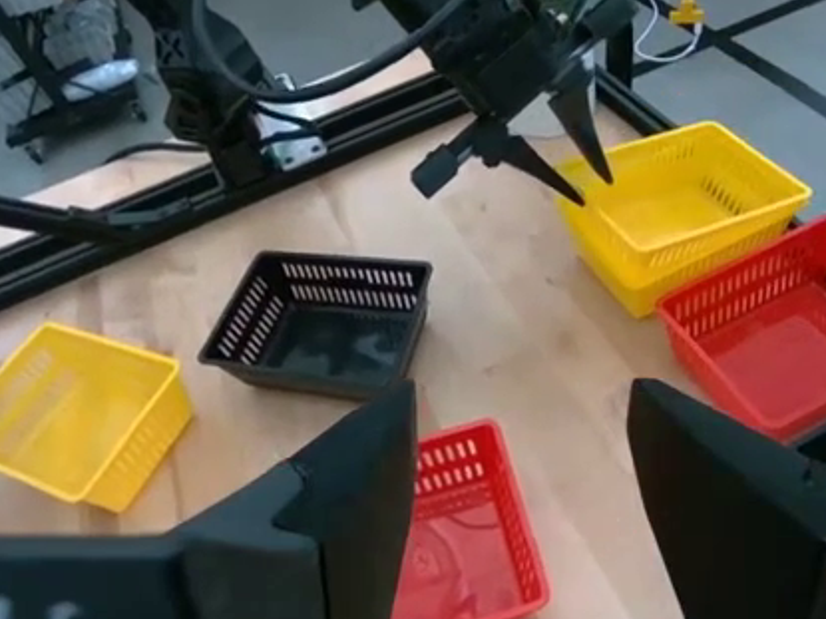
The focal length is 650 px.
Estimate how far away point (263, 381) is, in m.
0.486
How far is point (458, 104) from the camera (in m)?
0.686
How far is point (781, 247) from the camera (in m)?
0.442
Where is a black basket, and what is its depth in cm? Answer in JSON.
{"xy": [319, 329], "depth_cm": 53.4}
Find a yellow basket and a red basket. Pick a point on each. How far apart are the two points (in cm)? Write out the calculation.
Yellow basket: at (74, 418), depth ≈ 51.8 cm
Red basket: at (813, 319), depth ≈ 45.2 cm
Gap in the image plane ≈ 56.4 cm
Depth gap = 51.8 − 45.2 = 6.6 cm
Total distance = √(gap in the image plane² + depth gap²) = √(56.4² + 6.6²) = 56.8 cm
